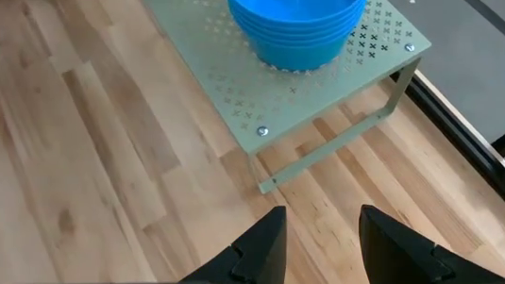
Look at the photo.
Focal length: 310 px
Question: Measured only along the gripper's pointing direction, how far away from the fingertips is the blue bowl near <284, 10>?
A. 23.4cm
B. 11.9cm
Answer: A.

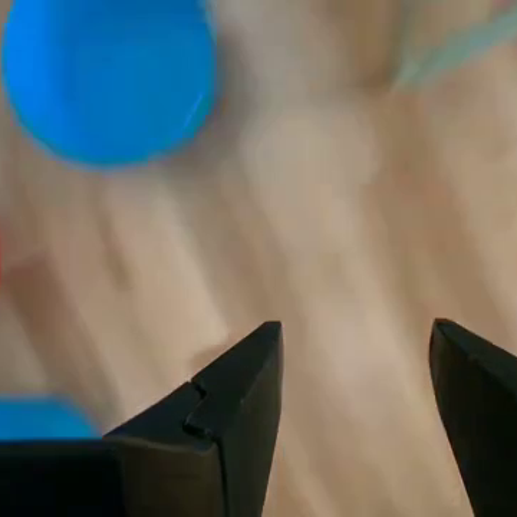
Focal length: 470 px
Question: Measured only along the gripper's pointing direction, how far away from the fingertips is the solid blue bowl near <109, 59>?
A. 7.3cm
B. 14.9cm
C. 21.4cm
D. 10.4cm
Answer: C.

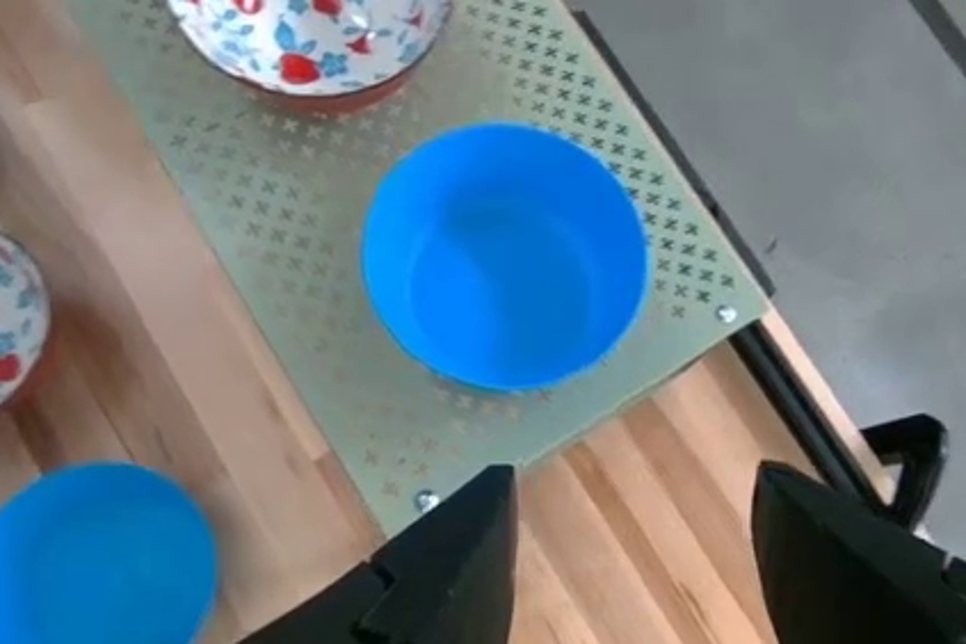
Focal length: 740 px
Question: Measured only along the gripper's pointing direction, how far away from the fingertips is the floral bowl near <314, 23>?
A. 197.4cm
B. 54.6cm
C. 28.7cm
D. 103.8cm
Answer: C.

